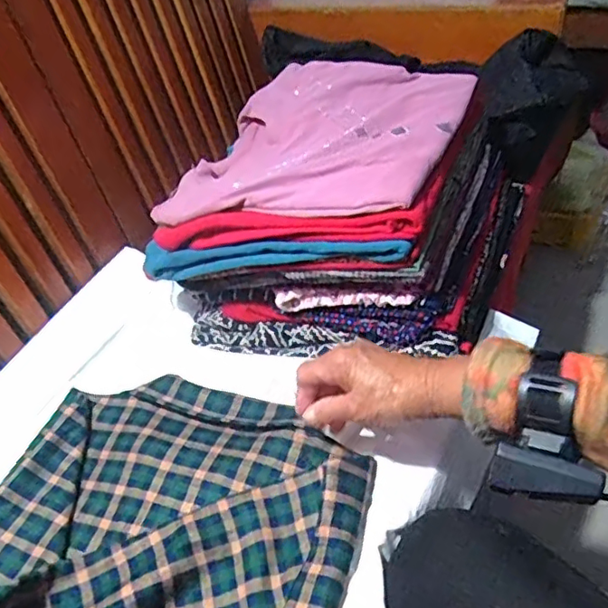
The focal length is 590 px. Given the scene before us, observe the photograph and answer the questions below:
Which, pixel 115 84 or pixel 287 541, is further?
pixel 115 84

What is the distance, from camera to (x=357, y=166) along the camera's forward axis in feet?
1.808

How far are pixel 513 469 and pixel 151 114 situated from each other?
2.278ft

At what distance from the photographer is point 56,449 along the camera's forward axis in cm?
54.8

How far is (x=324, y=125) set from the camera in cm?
64.7

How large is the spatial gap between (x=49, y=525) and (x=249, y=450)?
7.15 inches

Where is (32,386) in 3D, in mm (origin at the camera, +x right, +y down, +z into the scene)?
(-310, 94, 668)

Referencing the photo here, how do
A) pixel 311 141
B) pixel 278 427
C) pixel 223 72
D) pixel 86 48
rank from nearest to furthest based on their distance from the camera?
1. pixel 278 427
2. pixel 311 141
3. pixel 86 48
4. pixel 223 72

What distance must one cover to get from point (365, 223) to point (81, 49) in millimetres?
466

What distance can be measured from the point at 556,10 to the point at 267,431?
29.84 inches

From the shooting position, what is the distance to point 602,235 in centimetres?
120.7

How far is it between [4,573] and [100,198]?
1.505 feet

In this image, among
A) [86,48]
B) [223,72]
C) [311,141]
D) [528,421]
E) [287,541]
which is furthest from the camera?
[223,72]

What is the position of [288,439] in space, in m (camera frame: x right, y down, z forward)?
(-0.014, 0.121, 0.526)

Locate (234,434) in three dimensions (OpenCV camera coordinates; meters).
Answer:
(-0.065, 0.122, 0.549)

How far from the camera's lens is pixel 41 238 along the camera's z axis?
2.277 ft

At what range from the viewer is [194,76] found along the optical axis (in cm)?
92.3

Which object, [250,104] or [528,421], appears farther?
[250,104]

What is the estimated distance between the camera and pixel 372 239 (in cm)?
51.9

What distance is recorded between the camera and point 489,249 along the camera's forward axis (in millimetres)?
671

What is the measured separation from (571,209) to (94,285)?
929mm

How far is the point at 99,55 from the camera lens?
75.7 cm

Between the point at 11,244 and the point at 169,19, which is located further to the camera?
the point at 169,19
